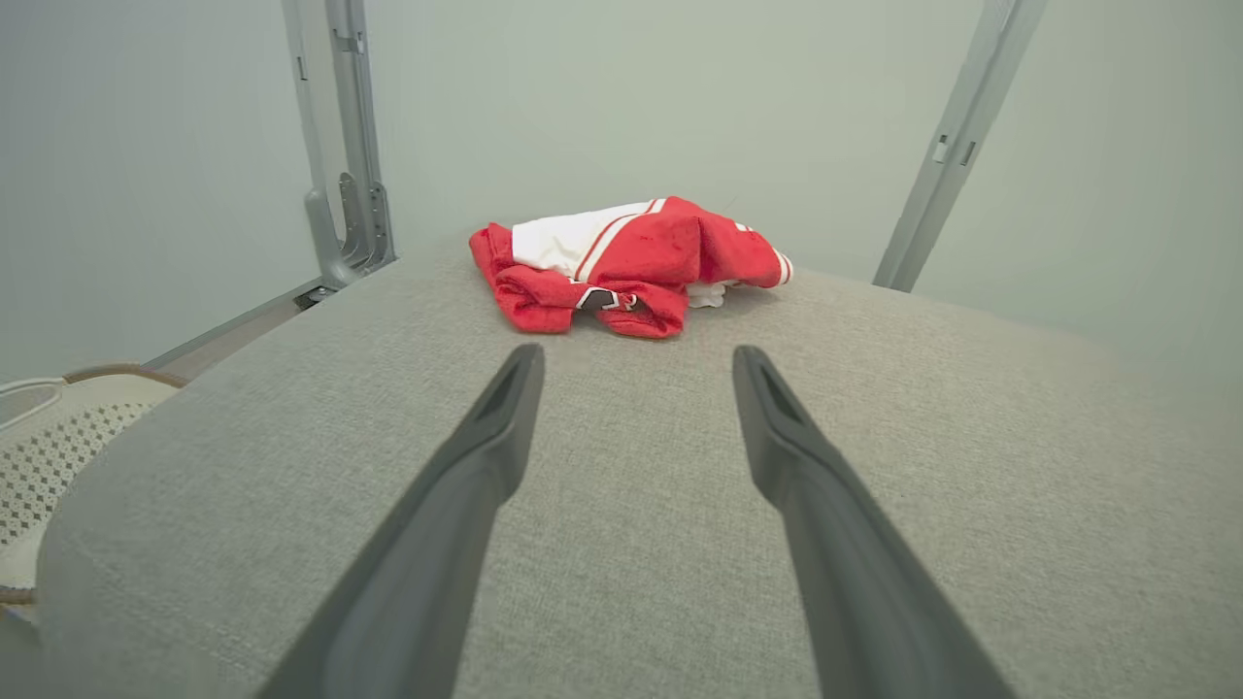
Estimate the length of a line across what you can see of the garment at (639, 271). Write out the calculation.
Actual size ≈ 22.0 cm
Endpoints: (493, 294), (776, 251)
Size in the image = √((776 - 493)² + (294 - 251)²) = 286 px
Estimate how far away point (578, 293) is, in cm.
31.3
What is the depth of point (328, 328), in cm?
30.6
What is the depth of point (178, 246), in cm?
61.7
